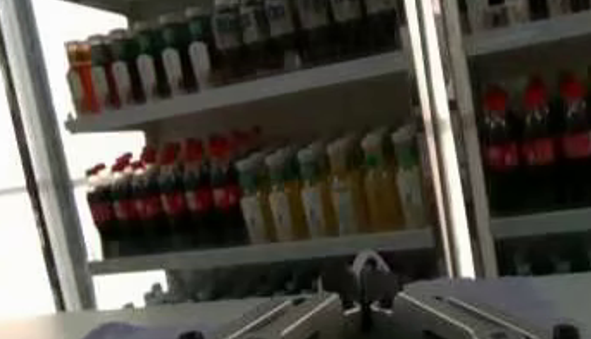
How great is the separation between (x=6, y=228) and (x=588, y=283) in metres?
2.470

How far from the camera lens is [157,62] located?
1368 mm

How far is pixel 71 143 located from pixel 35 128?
0.165 meters

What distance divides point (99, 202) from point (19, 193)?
1.179 m

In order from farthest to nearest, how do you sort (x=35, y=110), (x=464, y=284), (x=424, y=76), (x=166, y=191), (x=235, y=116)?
(x=35, y=110), (x=235, y=116), (x=166, y=191), (x=424, y=76), (x=464, y=284)

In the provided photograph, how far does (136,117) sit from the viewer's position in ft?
4.569

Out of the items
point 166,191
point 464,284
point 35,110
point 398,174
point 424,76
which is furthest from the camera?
point 35,110

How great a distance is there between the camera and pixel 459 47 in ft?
3.469

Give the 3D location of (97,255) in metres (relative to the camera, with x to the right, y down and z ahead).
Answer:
(-0.495, 0.216, 1.492)

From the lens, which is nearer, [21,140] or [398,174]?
[398,174]

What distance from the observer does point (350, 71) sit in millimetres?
1139

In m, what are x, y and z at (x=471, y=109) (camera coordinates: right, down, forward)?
(0.333, -0.114, 1.054)

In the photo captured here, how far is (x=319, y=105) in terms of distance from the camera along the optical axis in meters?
1.563

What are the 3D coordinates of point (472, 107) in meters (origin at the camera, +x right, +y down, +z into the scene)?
(0.341, -0.119, 1.068)

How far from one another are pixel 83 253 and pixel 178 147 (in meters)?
1.006

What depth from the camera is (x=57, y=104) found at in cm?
227.8

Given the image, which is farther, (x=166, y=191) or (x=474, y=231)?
(x=166, y=191)

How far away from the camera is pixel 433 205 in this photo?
101.2 centimetres

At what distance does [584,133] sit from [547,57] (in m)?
0.369

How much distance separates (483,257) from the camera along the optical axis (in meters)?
1.058

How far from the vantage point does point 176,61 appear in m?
1.338

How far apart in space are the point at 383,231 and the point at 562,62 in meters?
0.596

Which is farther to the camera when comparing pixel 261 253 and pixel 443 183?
pixel 261 253
